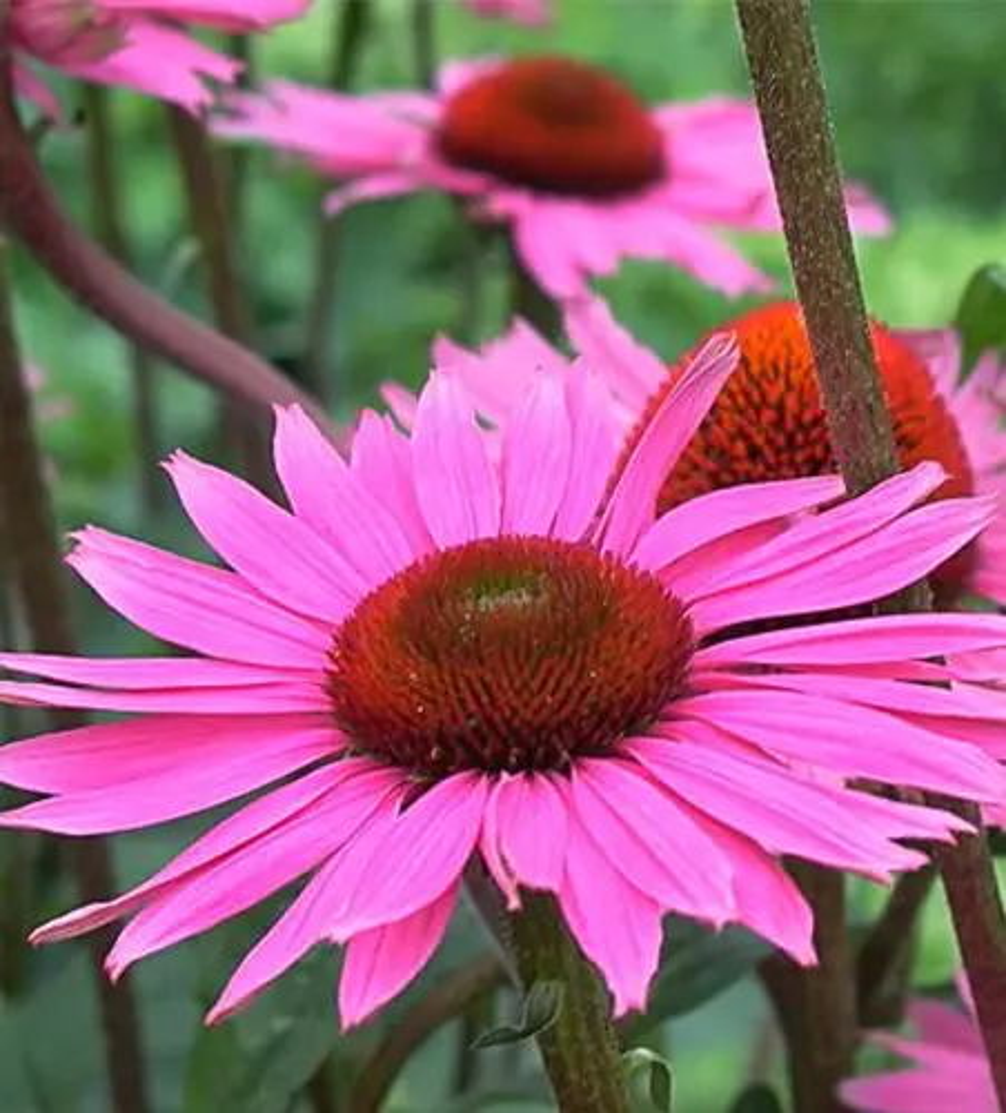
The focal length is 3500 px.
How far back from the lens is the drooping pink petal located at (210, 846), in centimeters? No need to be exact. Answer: 34 cm
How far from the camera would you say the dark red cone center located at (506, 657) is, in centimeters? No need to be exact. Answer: 36 cm
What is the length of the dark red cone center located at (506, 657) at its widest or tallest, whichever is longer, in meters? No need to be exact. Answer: 0.04 m
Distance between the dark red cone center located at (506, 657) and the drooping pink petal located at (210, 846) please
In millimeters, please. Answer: 39 mm
